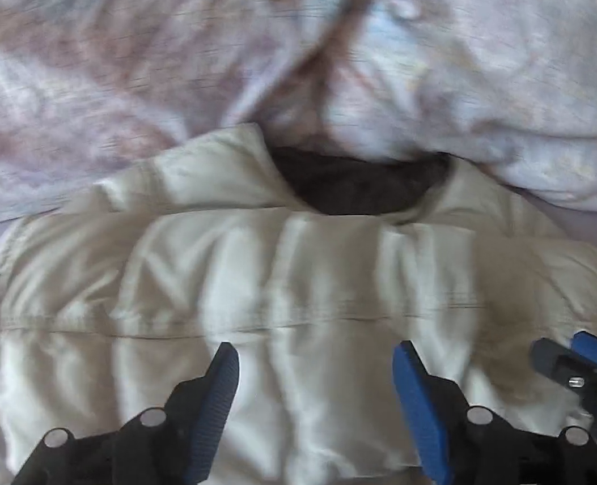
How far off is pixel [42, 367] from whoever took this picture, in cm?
13.8 cm
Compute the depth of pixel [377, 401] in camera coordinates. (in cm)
15.3 cm
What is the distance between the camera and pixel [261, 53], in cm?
24.3 cm
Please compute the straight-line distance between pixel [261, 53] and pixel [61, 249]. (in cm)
20.0 cm
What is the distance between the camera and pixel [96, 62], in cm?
20.6 cm
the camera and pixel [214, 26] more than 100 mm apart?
yep
